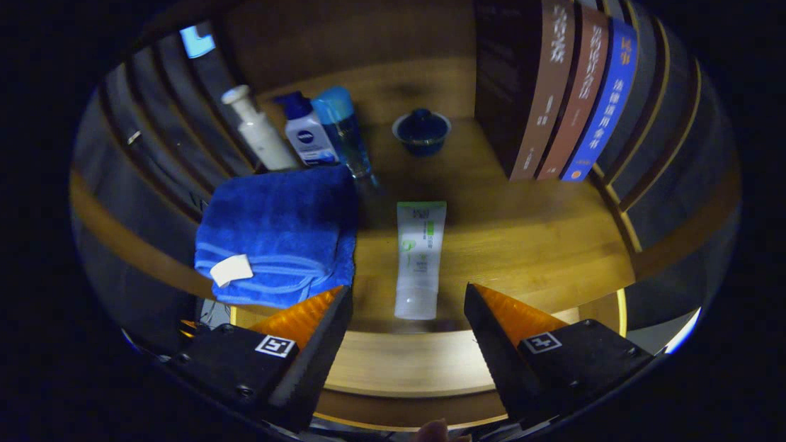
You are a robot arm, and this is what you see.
From the camera's viewpoint, the closer of the white tube at [418, 258] and the folded blue towel at [275, 235] is the folded blue towel.
From the camera's viewpoint, the closer of the bottles at [304, 132] and the wooden countertop at [517, 240] is the wooden countertop.
The distance separating the folded blue towel at [275, 235] and the bottles at [304, 132] is roughly 6.1 inches.
The breadth of the white tube at [418, 258] is about 1.6 inches.
